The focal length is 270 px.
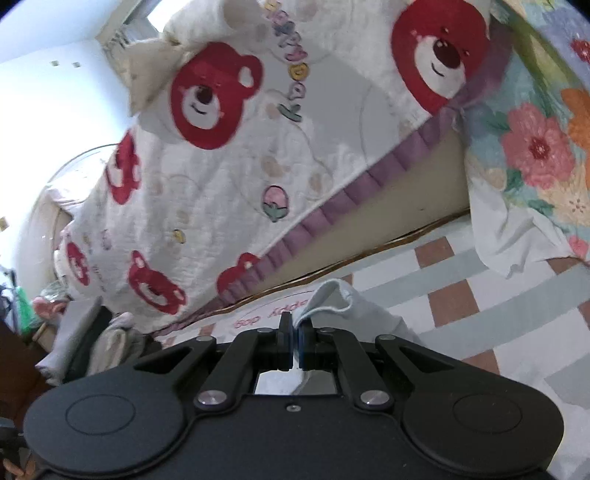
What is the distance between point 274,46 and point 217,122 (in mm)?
191

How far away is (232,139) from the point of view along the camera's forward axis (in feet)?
1.659

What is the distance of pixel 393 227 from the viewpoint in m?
0.539

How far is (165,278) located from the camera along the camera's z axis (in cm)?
77.8

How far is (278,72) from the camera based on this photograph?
416 mm

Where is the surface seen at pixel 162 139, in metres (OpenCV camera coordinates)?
(-0.306, -0.271, 0.549)

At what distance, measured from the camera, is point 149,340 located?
70.7 centimetres

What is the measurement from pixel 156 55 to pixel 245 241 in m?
0.486

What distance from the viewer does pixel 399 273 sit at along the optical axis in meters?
0.475

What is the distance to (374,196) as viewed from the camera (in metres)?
0.503

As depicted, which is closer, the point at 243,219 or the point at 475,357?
the point at 475,357

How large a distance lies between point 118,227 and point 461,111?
910 mm

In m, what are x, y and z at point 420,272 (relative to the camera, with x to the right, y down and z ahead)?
(0.219, 0.028, 0.443)

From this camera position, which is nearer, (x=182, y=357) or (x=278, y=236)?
(x=182, y=357)

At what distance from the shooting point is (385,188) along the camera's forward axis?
0.488 meters

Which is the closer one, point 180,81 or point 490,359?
point 490,359

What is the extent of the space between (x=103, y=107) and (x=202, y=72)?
88.20 inches
